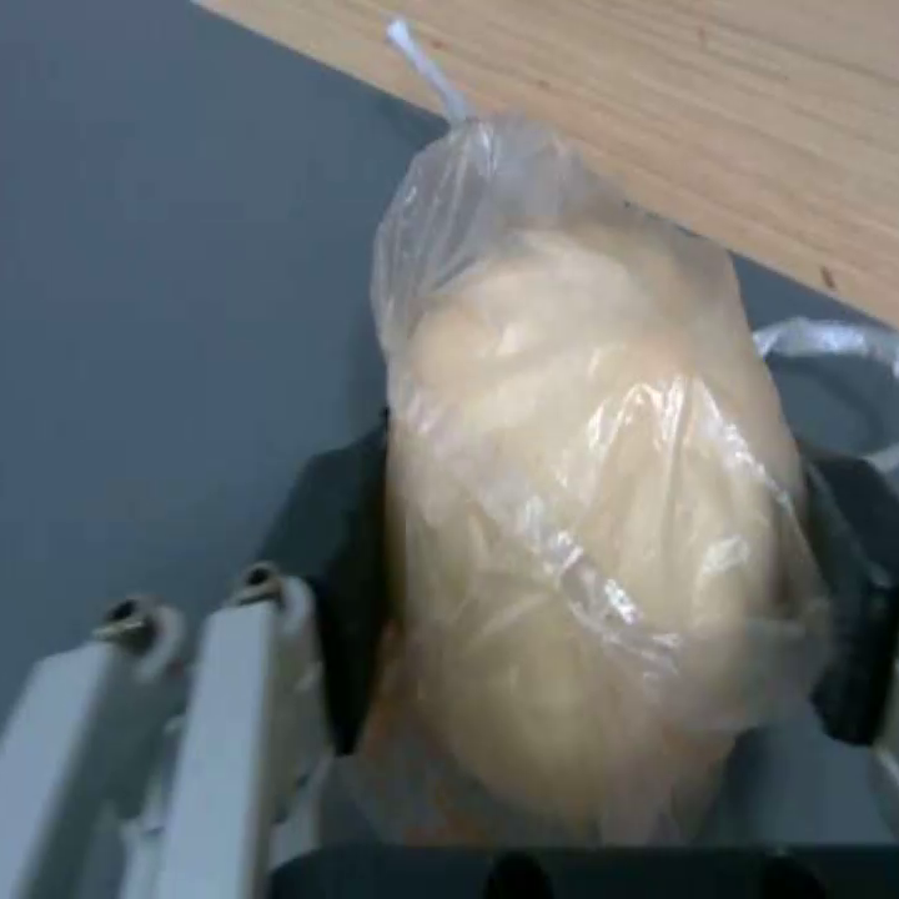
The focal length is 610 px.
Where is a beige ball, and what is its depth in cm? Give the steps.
Position in the image: (594, 466)
Edges: (392, 531), (798, 531)
Size in the image = 798 - 392 = 406 px
Real size ≈ 6.4 cm
Distance from the camera = focal length * real size / size in the image = 610 * 6.4 / 406 = 9.6 cm
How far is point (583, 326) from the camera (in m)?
0.094
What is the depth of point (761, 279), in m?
0.178
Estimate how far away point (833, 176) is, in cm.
21.1
